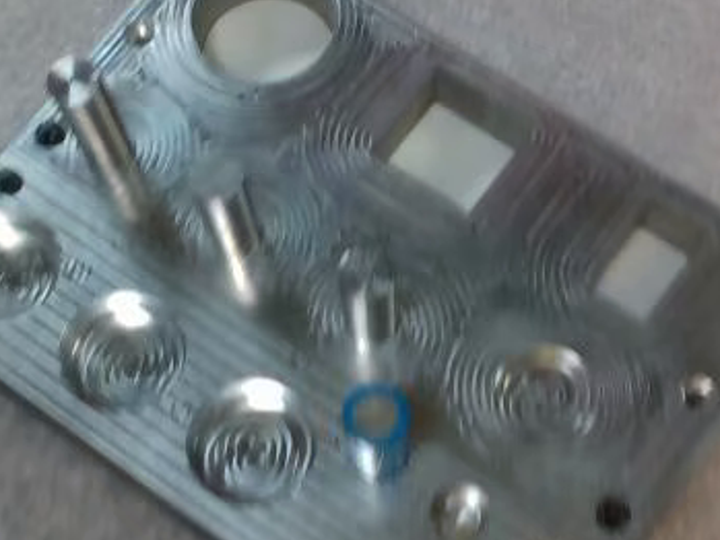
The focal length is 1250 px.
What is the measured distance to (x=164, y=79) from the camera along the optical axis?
420 millimetres

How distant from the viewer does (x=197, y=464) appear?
38.0cm

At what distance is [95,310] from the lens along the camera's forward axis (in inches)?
15.66

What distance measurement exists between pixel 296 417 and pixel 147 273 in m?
0.07

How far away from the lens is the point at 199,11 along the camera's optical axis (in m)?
0.43

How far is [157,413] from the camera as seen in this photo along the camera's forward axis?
387 mm

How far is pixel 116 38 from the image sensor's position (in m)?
0.42

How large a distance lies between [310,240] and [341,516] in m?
0.09

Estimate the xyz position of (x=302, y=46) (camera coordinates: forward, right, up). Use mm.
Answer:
(436, -20, 76)

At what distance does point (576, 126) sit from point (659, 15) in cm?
10.1

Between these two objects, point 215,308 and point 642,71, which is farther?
point 642,71

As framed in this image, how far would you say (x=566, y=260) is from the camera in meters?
0.40

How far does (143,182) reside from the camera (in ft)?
1.34

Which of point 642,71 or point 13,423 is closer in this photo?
point 13,423

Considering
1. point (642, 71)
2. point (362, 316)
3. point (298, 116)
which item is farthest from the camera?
point (642, 71)

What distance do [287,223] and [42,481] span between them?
0.13m

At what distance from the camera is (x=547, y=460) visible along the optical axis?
37.8cm

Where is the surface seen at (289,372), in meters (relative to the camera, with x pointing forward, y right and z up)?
(0.390, -0.022, -0.032)

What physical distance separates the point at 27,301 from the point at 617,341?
18.6 centimetres

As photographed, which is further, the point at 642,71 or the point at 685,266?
the point at 642,71

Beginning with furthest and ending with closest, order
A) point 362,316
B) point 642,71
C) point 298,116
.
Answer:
1. point 642,71
2. point 298,116
3. point 362,316

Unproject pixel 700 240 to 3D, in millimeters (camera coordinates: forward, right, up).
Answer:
(401, 106, 9)

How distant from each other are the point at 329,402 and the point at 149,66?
12.9 cm
